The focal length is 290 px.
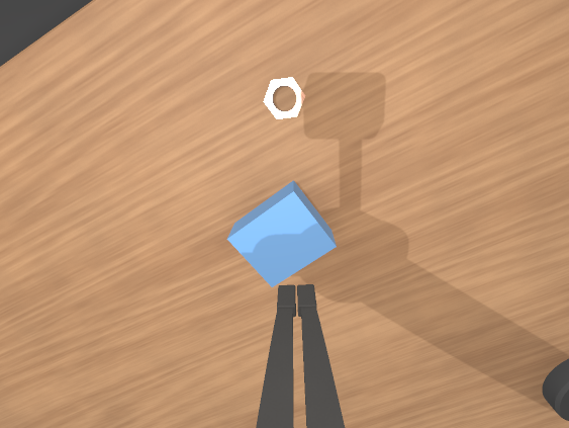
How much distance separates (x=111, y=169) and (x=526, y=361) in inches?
17.74

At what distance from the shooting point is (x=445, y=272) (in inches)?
10.36

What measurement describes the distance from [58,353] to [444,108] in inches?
17.26

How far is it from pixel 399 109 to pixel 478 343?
256 millimetres

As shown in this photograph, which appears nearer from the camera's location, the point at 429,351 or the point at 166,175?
the point at 166,175

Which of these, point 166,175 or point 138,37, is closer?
point 138,37

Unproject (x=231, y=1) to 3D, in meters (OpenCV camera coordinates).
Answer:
(-0.034, -0.140, 0.192)

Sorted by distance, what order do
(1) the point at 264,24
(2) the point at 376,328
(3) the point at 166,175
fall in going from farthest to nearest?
(2) the point at 376,328 > (3) the point at 166,175 > (1) the point at 264,24

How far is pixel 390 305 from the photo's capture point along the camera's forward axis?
278 millimetres

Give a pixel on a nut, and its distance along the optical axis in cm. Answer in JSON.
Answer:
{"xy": [270, 95], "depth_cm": 20.0}

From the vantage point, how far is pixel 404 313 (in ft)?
0.924

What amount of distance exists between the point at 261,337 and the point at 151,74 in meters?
0.255

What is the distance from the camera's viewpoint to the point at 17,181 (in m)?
0.243

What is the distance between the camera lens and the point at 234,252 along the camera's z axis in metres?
0.262

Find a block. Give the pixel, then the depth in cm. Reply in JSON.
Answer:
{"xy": [282, 235], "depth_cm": 21.9}

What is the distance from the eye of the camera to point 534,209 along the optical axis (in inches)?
9.38

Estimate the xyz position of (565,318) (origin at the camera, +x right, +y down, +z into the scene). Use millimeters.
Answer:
(283, 105, 279)

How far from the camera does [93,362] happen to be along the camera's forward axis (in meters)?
0.317

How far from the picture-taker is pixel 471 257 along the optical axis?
0.257 meters
